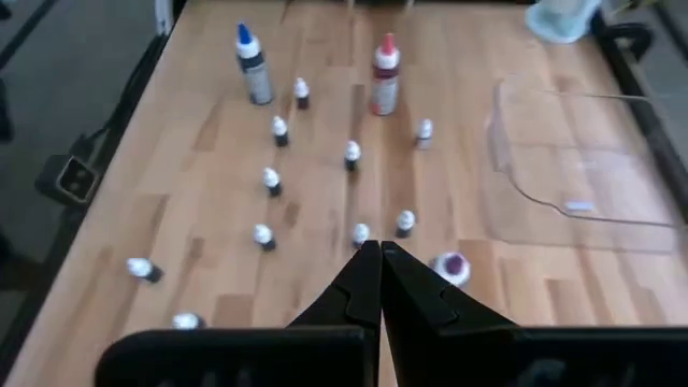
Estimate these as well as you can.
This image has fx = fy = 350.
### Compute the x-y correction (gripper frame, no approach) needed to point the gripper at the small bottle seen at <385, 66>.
The sideways and vertical offset from the gripper's axis to the small bottle seen at <385, 66> is 36 millimeters to the right and 54 millimeters up.

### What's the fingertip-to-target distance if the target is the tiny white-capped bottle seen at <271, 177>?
It measures 310 millimeters.

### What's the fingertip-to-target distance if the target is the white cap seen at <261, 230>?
It measures 272 millimeters.

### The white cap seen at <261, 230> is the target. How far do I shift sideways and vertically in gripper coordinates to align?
The in-plane displacement from the gripper axis to the white cap seen at <261, 230> amounts to 99 millimeters to the left and 106 millimeters down.

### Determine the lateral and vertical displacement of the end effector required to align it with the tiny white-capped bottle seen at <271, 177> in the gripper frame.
It's 98 millimeters to the left and 67 millimeters down.

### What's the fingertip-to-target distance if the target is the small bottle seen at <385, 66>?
It measures 360 millimeters.

